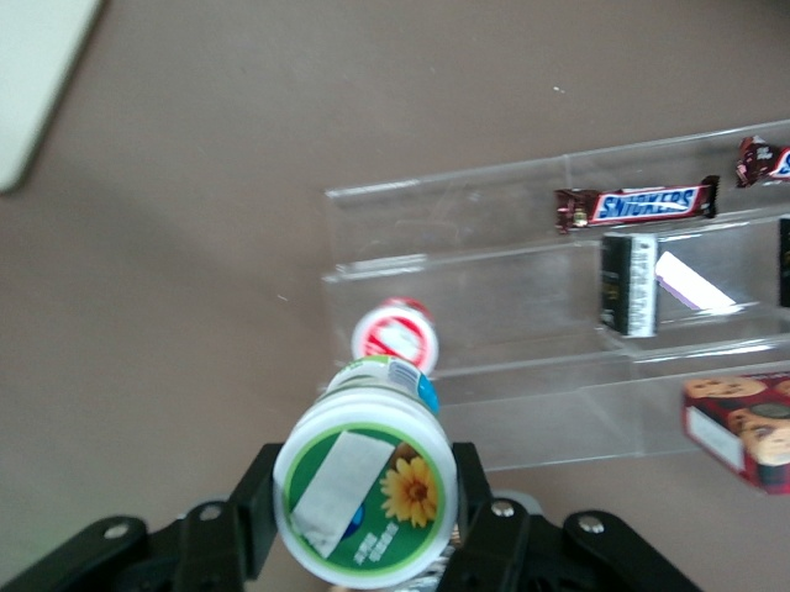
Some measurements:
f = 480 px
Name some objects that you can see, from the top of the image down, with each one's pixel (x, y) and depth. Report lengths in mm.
1. Snickers bar: [759, 160], 415 mm
2. Snickers bar: [575, 209], 434 mm
3. black box: [628, 284], 340 mm
4. white and red bottle: [401, 327], 324 mm
5. clear plastic tray: [527, 371], 346 mm
6. red cookie box: [743, 422], 268 mm

